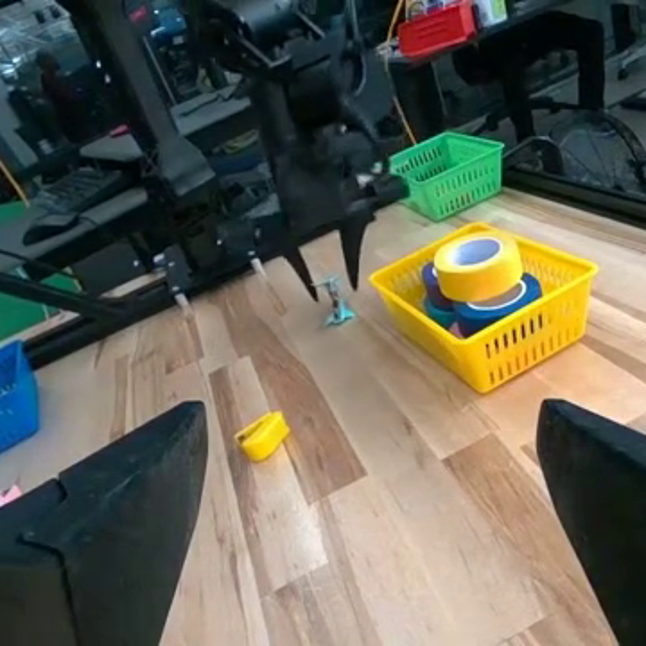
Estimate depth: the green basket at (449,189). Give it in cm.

Close to 67.1 cm.

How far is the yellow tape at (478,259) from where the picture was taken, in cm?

I'd say 42.8 cm.

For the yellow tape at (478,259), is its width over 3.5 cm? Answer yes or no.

yes

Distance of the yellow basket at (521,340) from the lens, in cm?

Maybe 38.5 cm.

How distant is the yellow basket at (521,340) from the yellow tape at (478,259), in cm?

I get 7.4 cm.

